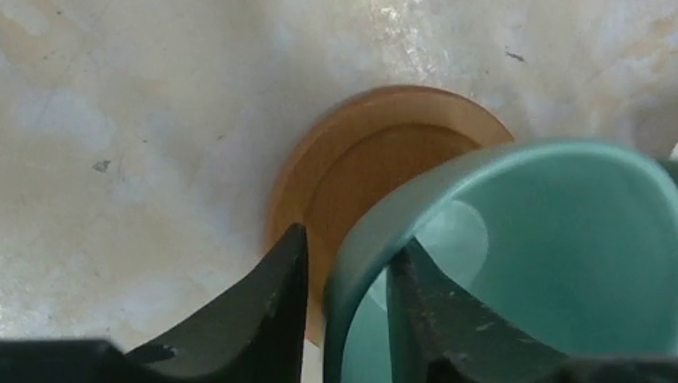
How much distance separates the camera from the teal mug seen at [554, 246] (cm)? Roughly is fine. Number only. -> 16
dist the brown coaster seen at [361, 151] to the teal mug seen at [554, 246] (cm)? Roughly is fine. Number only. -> 6
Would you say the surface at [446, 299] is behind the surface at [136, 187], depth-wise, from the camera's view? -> no
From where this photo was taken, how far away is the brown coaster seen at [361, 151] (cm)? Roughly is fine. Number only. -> 18
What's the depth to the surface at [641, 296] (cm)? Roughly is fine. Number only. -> 15
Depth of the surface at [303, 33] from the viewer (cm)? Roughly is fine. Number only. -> 17
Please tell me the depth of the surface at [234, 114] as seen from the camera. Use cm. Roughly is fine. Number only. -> 17
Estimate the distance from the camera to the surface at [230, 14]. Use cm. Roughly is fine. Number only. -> 16
